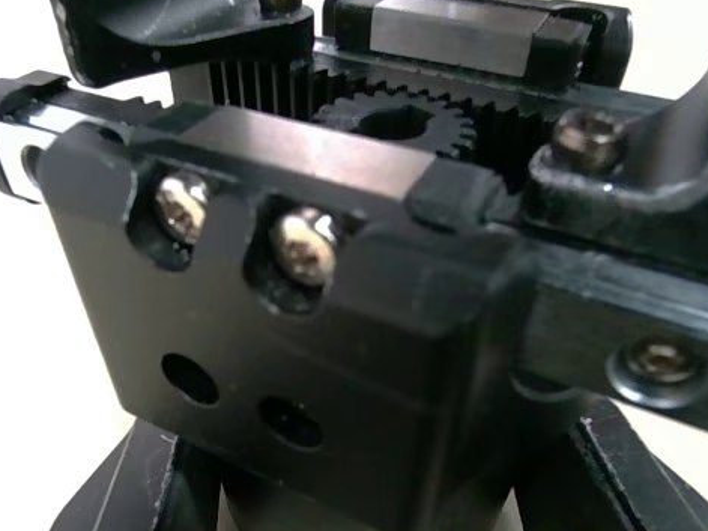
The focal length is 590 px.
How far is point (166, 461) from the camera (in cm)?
6.7
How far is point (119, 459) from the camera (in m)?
0.07
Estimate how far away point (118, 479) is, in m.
0.07
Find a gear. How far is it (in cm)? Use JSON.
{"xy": [414, 121], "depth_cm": 6.5}
